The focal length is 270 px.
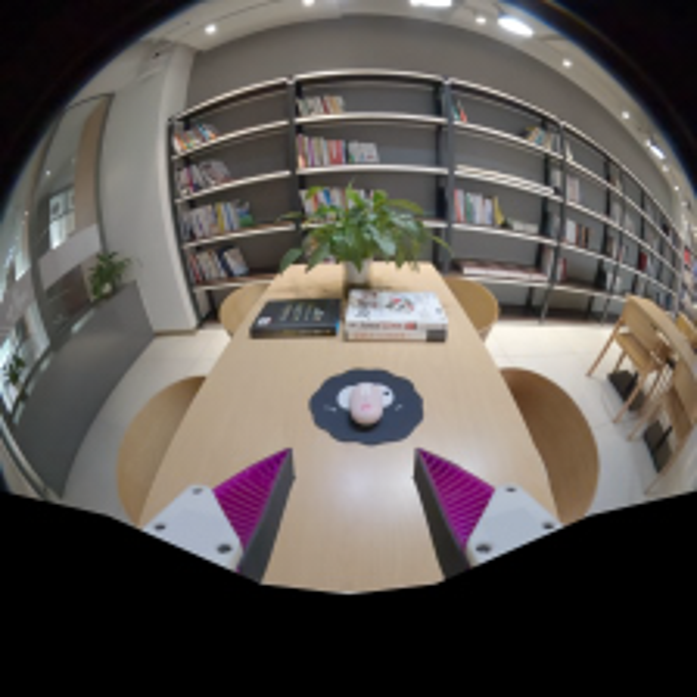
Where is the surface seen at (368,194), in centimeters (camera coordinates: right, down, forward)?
(14.8, -115.4, 182.0)

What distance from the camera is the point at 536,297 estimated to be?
2.317 m

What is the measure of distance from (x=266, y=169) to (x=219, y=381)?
2020 millimetres

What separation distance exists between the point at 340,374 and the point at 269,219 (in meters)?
2.015

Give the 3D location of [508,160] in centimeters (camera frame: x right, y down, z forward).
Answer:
(138.1, -162.2, 159.5)

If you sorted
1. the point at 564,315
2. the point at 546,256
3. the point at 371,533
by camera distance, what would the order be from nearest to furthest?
the point at 371,533
the point at 546,256
the point at 564,315

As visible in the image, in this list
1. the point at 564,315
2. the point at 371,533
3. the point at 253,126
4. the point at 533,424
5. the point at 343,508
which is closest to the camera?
the point at 371,533

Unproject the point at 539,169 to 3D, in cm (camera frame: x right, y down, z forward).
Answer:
(174.9, -163.2, 156.7)

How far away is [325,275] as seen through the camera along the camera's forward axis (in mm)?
1116

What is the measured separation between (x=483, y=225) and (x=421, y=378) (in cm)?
187.7

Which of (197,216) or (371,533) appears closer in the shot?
(371,533)

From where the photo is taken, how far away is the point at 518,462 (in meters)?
0.380

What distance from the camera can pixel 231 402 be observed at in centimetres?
53.5

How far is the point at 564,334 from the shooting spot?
6.645 ft

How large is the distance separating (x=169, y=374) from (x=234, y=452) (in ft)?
6.210

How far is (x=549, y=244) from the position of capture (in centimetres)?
195.0

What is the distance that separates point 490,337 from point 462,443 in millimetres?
1893

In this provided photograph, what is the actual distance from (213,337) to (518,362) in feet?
8.429

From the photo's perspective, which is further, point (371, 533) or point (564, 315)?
point (564, 315)

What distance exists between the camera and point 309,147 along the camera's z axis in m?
1.574

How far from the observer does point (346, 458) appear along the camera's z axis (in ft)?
1.391

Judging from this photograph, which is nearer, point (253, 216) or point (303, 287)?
point (303, 287)

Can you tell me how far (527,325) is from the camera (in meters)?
2.188
